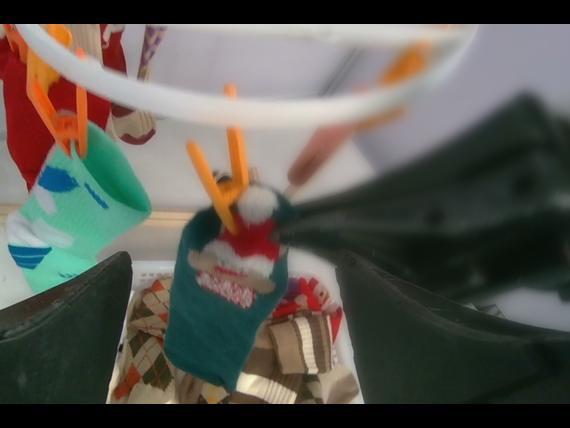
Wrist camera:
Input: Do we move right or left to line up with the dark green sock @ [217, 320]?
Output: left
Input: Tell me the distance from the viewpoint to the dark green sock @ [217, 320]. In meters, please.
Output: ~0.240 m
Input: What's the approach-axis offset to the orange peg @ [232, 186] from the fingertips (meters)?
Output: ~0.049 m
